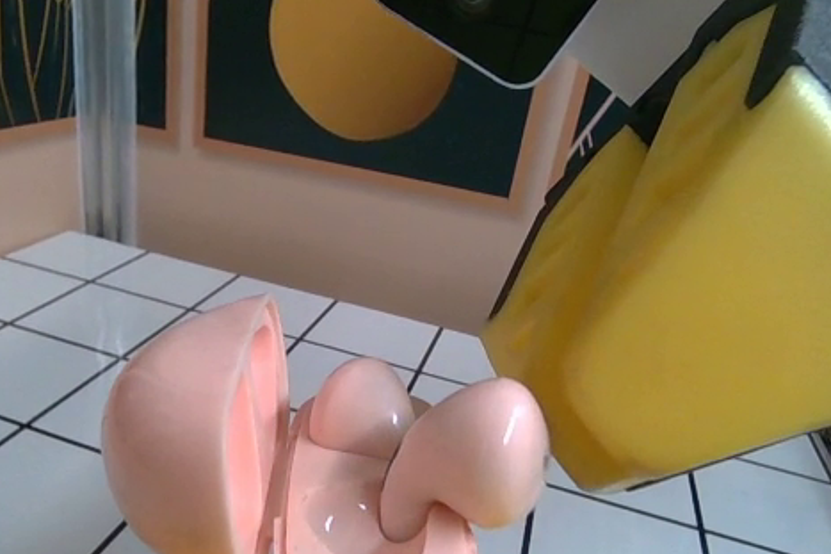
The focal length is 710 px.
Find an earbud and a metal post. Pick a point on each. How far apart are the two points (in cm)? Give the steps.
Earbud: at (470, 456), depth ~ 6.8 cm
Metal post: at (111, 41), depth ~ 67.9 cm
Difference across the image ~ 39.1 cm
Depth difference = 67.9 - 6.8 = 61.1 cm
Distance = sqrt(difference across the image**2 + depth difference**2) = sqrt(39.1**2 + 61.1**2) = 72.5 cm
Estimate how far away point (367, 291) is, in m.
0.709
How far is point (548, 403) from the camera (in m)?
0.080
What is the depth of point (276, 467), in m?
0.083
